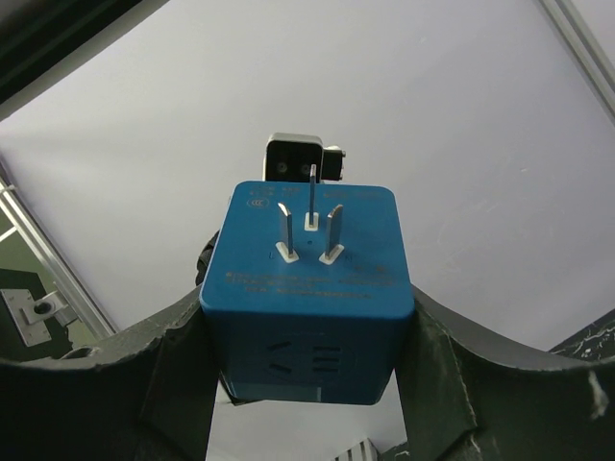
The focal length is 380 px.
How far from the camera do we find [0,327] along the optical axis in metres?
0.61

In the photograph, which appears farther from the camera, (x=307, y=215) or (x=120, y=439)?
(x=307, y=215)

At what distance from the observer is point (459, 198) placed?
0.70 metres

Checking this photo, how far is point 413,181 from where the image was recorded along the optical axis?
70.2cm

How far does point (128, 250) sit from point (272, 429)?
1.504 ft

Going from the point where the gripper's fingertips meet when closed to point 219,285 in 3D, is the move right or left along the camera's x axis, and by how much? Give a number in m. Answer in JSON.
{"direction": "left", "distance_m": 0.024}

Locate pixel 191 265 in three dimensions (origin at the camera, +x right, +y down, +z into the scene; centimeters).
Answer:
(-23.4, 6.1, 73.6)

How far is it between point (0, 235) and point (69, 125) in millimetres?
272

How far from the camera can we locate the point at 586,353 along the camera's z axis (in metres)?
0.59

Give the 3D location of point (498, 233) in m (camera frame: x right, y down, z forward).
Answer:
(0.350, -0.001, 0.701)

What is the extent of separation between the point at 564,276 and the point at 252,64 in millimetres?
708

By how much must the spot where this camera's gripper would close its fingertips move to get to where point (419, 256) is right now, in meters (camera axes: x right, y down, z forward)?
(0.206, 0.023, 0.562)

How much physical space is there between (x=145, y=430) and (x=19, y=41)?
258.5cm

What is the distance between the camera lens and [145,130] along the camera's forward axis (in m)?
0.72

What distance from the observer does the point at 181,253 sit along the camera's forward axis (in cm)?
73.4

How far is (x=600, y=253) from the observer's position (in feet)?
2.27

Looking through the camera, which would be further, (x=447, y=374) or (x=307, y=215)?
(x=307, y=215)

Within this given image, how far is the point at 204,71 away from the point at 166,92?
8.3 centimetres

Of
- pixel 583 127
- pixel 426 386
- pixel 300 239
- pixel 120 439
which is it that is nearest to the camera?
pixel 120 439

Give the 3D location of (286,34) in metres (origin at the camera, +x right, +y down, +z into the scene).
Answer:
(-0.046, -0.374, 0.697)

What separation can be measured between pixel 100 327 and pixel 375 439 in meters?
0.58

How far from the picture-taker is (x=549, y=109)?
68.1 centimetres

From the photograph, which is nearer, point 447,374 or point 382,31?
point 447,374

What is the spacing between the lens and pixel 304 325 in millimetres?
102

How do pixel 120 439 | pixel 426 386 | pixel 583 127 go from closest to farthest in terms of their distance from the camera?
1. pixel 120 439
2. pixel 426 386
3. pixel 583 127

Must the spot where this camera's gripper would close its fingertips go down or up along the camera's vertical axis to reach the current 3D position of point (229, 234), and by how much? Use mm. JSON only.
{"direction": "up", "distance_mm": 19}

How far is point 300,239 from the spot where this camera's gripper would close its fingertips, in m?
0.04
